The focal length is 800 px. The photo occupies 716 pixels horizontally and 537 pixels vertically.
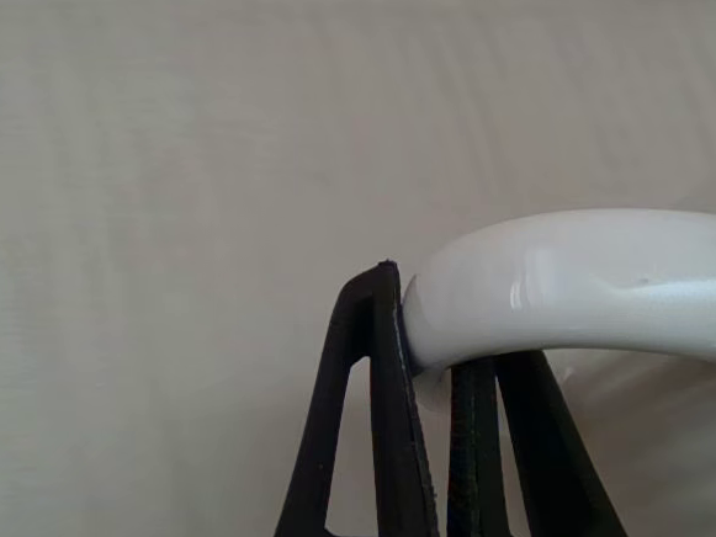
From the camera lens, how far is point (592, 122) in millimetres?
200

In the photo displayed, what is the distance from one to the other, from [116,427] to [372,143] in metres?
0.084

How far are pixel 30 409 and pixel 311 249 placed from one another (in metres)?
0.064

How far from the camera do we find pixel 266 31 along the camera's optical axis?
0.190 m

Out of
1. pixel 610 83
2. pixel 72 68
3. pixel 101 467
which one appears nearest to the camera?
pixel 101 467

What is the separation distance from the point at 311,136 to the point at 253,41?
0.089 feet

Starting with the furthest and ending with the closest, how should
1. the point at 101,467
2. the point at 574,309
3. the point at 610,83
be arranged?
the point at 610,83 → the point at 101,467 → the point at 574,309

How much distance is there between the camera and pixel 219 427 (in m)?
0.153

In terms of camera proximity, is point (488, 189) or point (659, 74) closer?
point (488, 189)

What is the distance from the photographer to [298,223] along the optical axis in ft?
0.566

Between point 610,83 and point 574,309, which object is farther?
point 610,83

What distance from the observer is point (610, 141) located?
19.9 cm

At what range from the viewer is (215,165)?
0.174 meters

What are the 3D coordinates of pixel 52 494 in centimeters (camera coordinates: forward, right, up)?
(14.2, -5.5, -4.1)

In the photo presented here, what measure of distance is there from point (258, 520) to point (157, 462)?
0.022m

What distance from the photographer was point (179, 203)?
0.169m

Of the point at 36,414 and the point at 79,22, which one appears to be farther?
the point at 79,22

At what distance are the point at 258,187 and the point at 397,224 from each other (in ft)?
0.102

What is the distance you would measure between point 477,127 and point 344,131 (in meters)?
0.032

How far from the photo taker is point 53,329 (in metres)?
0.153

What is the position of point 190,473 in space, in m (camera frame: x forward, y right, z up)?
(0.148, -0.032, -0.039)

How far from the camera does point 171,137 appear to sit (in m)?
0.174

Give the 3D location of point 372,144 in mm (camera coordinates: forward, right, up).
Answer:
(184, 3, 28)
